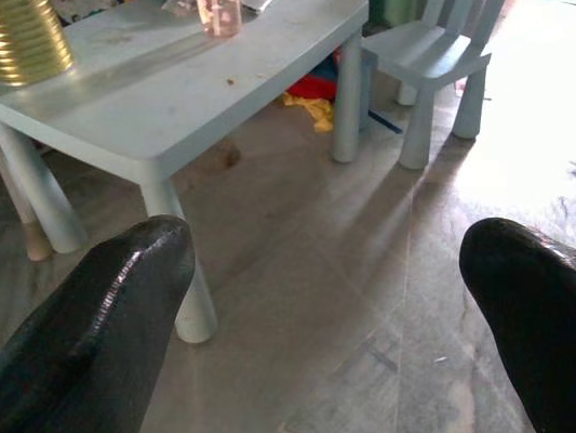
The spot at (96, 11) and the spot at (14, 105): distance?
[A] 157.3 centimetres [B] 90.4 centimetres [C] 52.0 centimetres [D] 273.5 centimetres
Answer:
C
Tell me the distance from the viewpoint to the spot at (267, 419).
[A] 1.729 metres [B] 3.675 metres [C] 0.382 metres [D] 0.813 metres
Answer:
D
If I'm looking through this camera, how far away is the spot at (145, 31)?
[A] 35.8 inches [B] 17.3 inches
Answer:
A
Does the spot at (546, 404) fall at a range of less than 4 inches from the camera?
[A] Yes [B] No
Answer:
A
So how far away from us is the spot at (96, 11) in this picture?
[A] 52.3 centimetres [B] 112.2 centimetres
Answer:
B
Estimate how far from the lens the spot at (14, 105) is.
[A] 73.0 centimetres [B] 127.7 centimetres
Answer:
A
